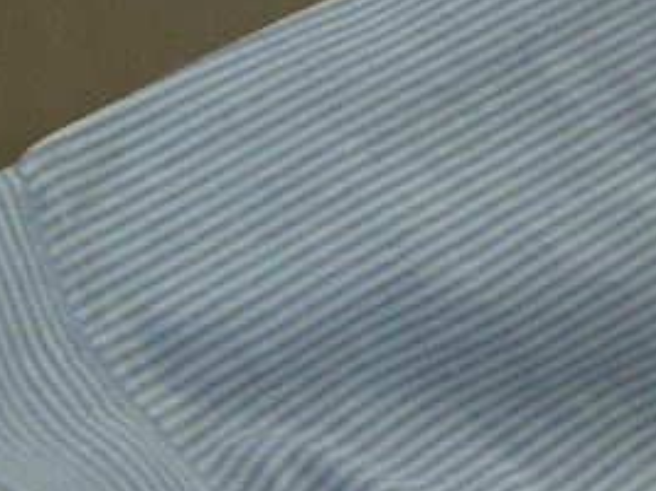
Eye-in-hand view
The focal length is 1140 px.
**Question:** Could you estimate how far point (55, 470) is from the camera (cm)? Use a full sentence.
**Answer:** The z-distance from the camera to point (55, 470) is 15.3 centimeters.

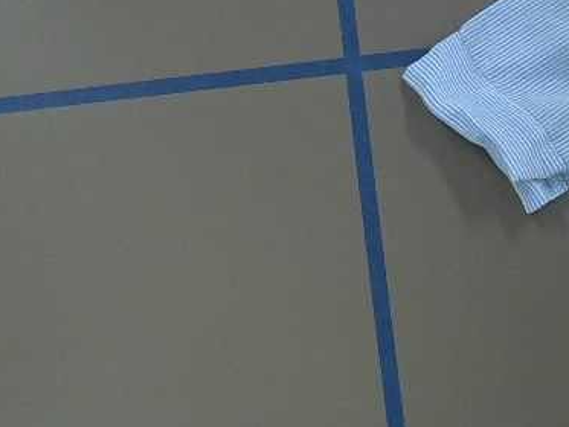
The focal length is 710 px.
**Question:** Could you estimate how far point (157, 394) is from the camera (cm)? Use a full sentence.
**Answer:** The z-distance from the camera to point (157, 394) is 41.5 centimeters.

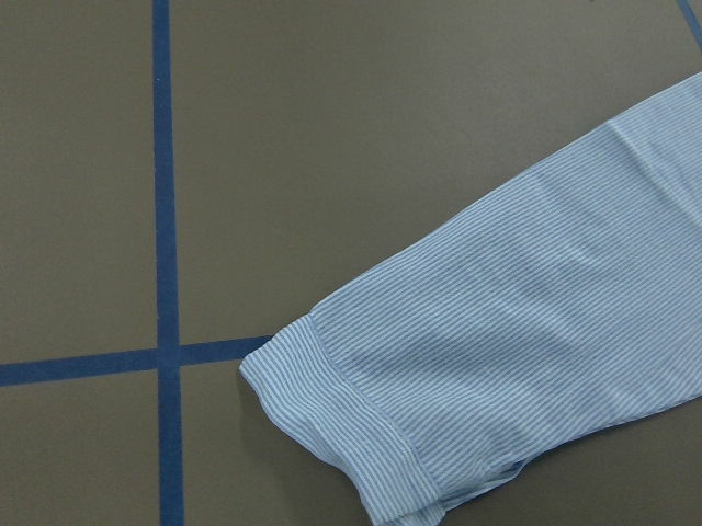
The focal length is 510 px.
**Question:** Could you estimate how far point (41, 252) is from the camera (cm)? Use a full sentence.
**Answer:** The z-distance from the camera to point (41, 252) is 24.8 centimeters.

